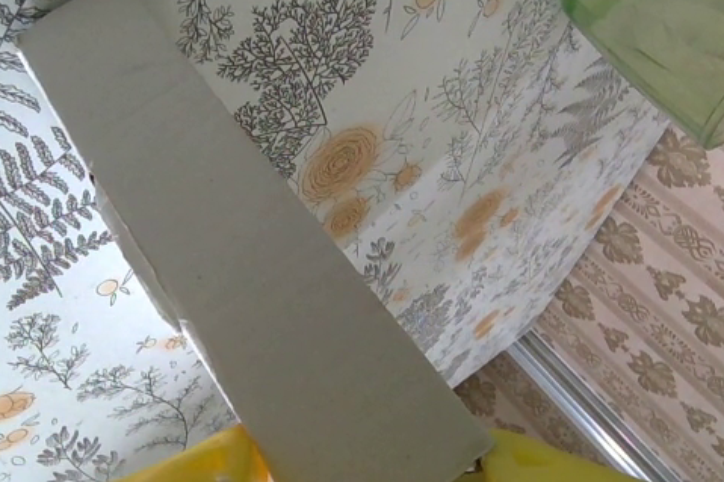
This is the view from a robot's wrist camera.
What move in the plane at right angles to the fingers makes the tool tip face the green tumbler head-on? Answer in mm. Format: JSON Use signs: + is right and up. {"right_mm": 124, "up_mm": 59}
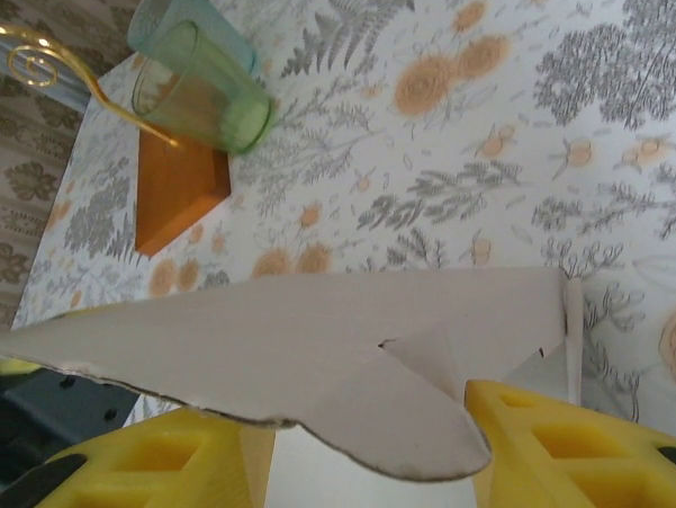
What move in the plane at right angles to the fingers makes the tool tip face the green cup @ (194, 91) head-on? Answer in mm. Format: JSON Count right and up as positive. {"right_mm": -123, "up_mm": 33}
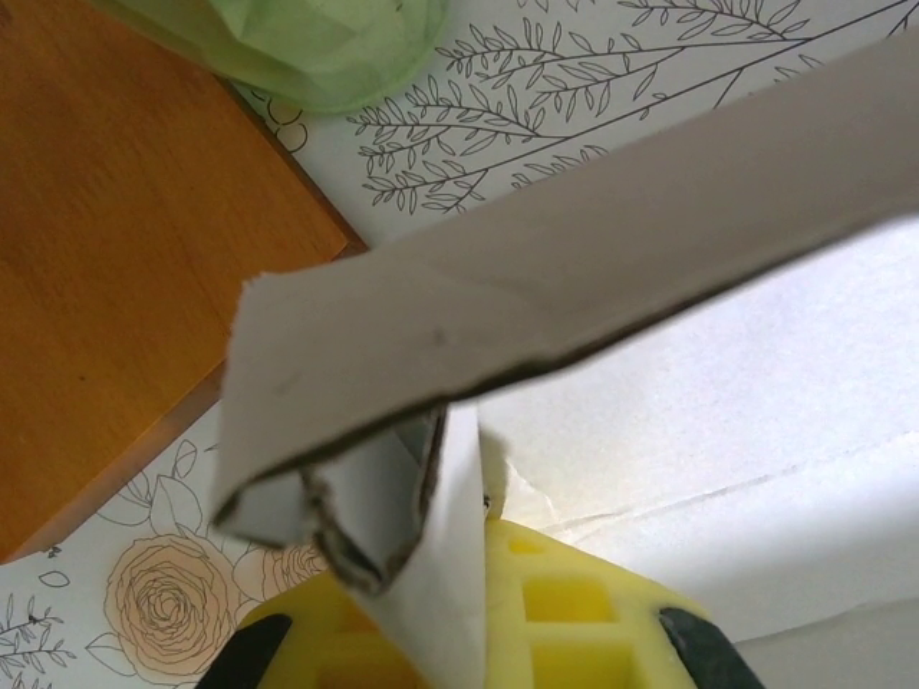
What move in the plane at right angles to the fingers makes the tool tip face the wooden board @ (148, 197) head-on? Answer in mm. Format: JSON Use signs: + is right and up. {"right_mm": -76, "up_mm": 46}
